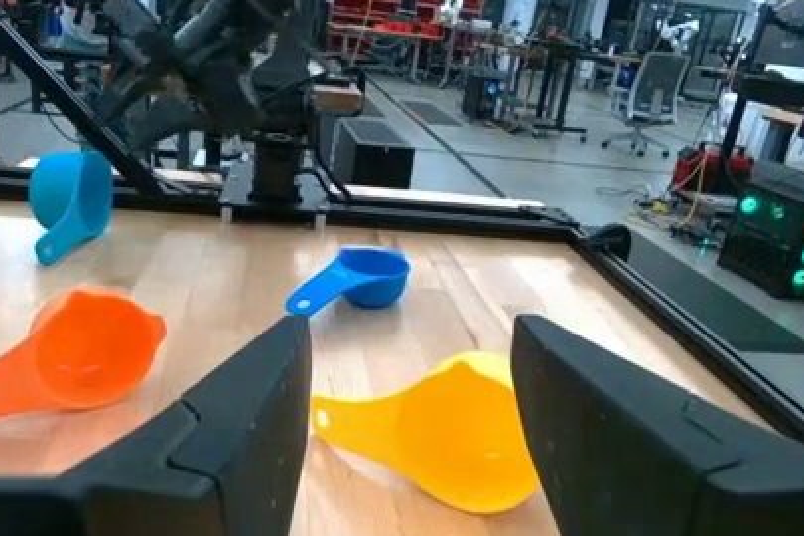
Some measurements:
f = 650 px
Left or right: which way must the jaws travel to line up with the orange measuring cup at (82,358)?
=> I'd say left.
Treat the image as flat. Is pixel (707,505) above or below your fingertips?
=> Pixel (707,505) appears below the fingertips in the image.
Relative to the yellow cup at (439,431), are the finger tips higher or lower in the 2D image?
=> In the 2D image, the finger tips appear higher than the yellow cup at (439,431).
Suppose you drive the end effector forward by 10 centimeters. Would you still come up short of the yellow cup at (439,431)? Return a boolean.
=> True
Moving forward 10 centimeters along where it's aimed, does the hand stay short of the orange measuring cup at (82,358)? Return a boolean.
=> True
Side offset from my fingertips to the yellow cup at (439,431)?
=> Should be 3.5 centimeters to the right.
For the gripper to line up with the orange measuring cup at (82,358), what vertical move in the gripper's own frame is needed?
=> That's 14.6 centimeters down, gripper frame.
